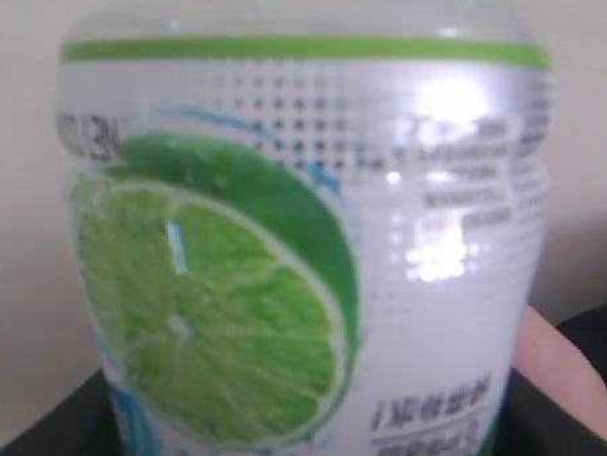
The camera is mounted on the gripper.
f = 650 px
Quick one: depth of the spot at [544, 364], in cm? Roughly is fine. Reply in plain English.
The spot at [544, 364] sits about 17 centimetres away.
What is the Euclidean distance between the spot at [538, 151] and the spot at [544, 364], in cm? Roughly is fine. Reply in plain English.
It's about 15 centimetres.
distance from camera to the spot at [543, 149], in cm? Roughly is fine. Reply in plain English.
The camera is 30 centimetres from the spot at [543, 149].
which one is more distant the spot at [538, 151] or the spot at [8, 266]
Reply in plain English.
It would be the spot at [538, 151].
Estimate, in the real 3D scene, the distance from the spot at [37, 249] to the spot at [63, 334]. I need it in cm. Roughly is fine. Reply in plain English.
About 4 centimetres, straight-line.
